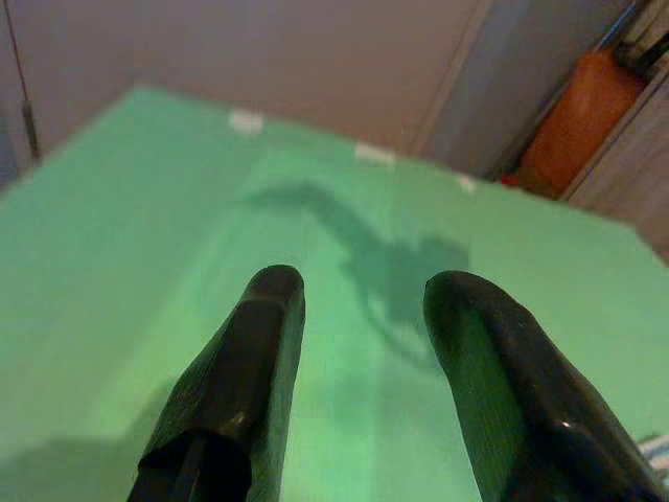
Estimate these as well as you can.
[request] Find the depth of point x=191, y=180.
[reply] approx. 31.5 cm
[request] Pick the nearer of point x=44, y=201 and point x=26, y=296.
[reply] point x=26, y=296
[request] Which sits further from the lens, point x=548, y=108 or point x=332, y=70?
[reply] point x=548, y=108
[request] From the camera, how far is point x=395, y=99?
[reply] approx. 89.5 cm
